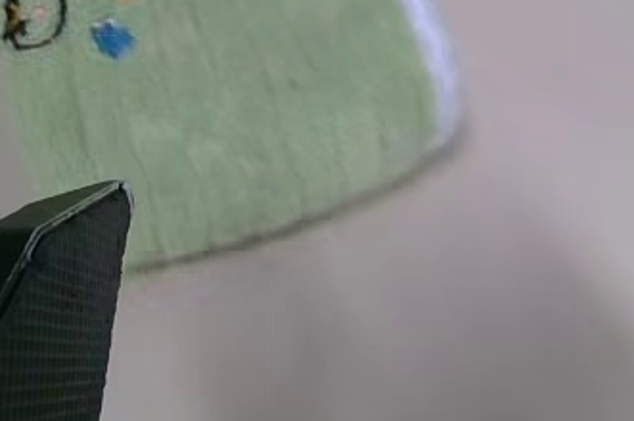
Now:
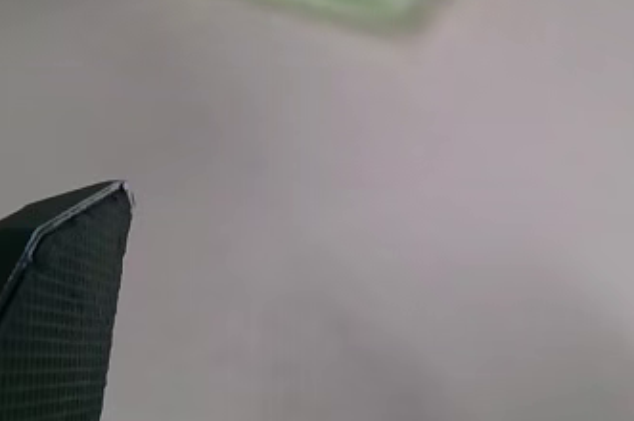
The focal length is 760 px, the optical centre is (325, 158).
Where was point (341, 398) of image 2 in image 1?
[259, 191]
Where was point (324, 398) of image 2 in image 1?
[241, 189]
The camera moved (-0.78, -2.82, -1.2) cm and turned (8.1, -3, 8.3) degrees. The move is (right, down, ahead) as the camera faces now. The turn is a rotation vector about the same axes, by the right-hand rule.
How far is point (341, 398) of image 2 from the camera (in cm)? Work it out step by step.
In image 1: (259, 191)
Lens distortion: small
Corrected for the turn = (259, 191) rotated by (-8.1, 3, -8.3) degrees = (311, 306)
Shift in y = 306 - 398 = -92 px
Pixels from centre = 306 - 158 = 148 px
Depth = (focal length · move down - pixels from centre · move ahead) / shift = (760 · (-2.82) - 148 · (-1.2)) / (-92) = (-2143.2 - (-177.6)) / (-92) = -1965.6 / (-92) = 21.4 cm
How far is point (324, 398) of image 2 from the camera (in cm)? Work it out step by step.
In image 1: (241, 189)
Lens distortion: small
Corrected for the turn = (241, 189) rotated by (-8.1, 3, -8.3) degrees = (293, 306)
Shift in y = 306 - 398 = -92 px
Pixels from centre = 306 - 158 = 148 px
Depth = (focal length · move down - pixels from centre · move ahead) / shift = (760 · (-2.82) - 148 · (-1.2)) / (-92) = (-2143.2 - (-177.6)) / (-92) = -1965.6 / (-92) = 21.4 cm
